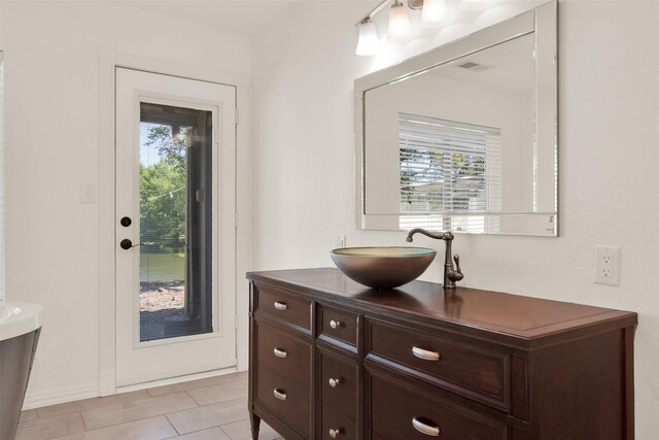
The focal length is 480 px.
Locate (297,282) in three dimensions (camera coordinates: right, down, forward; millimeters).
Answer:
(-135, 262, 2000)

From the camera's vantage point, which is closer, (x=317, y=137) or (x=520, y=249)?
(x=520, y=249)

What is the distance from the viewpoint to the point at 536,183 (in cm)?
162

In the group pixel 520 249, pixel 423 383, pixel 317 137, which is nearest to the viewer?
pixel 423 383

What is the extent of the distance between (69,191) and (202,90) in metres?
1.11

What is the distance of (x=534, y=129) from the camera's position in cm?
163

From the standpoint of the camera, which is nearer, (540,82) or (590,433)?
(590,433)

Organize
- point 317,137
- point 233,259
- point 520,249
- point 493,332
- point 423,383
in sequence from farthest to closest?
point 233,259 > point 317,137 > point 520,249 > point 423,383 > point 493,332

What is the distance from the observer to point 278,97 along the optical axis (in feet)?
10.7

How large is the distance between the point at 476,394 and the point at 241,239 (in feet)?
8.40

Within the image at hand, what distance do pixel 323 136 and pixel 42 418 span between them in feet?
7.33

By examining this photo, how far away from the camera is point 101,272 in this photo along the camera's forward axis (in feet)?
9.98

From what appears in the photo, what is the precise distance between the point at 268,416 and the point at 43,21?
2623 mm

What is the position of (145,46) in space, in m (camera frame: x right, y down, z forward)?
(-1.23, -1.16, 3.20)

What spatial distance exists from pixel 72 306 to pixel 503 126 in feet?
8.77

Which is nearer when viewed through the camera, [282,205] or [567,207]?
[567,207]

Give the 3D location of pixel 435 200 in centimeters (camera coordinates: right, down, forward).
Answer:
(45, -8, 204)

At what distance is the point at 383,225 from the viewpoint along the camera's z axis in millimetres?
2299

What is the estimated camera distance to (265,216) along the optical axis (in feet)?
11.2

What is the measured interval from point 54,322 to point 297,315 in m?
1.78

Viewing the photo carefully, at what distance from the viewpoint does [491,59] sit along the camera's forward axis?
1776 millimetres

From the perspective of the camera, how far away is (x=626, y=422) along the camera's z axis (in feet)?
4.37

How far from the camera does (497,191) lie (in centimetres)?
178
